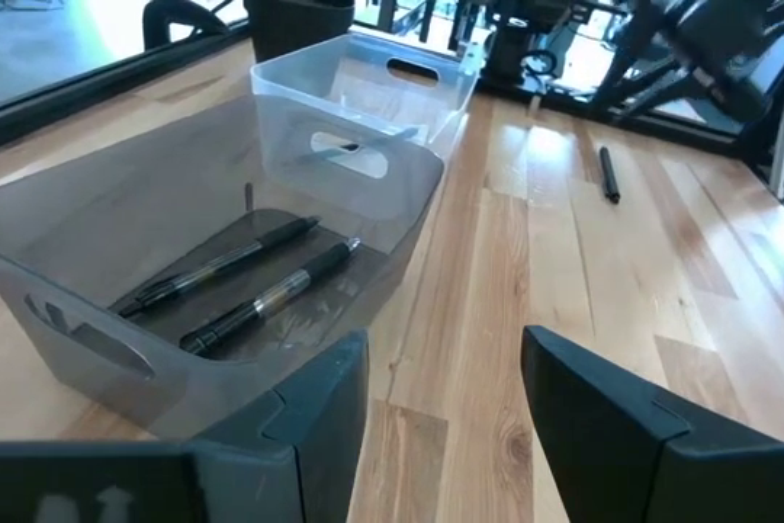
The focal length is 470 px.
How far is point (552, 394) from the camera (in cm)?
8.8
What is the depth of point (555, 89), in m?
0.678
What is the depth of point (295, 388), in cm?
7.4
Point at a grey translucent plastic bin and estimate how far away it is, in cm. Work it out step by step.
Position in the image: (83, 231)
Opposite edges: (36, 348), (372, 129)
Apparent size = √((372 - 36)² + (348 - 129)²) = 401 px
Real size ≈ 20.8 cm
Distance = focal length × real size / apparent size = 470 × 20.8 / 401 = 24.4 cm
